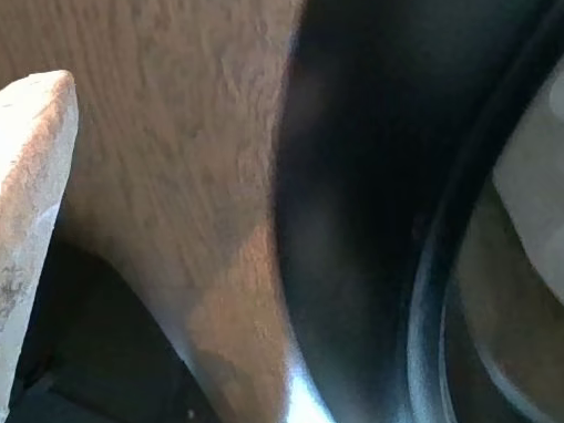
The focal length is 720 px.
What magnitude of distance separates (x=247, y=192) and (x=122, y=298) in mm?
141

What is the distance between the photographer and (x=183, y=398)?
25.29 inches

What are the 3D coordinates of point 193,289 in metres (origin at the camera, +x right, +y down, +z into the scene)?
(-0.079, 0.068, 0.644)

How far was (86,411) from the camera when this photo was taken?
51.1cm

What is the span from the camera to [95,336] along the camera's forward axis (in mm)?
544

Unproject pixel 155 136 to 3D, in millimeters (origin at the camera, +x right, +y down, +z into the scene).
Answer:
(-94, -55, 530)

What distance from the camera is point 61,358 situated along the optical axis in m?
0.490

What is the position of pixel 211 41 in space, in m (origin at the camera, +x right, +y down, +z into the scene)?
(-0.047, -0.111, 0.465)

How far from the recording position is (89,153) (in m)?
0.554

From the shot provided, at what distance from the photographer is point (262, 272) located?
60.6 cm

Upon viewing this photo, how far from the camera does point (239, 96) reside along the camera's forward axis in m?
0.491

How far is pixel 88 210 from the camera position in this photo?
1.972 feet

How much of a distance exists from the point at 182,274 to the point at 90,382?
0.140 m

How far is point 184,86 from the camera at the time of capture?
49.4 centimetres
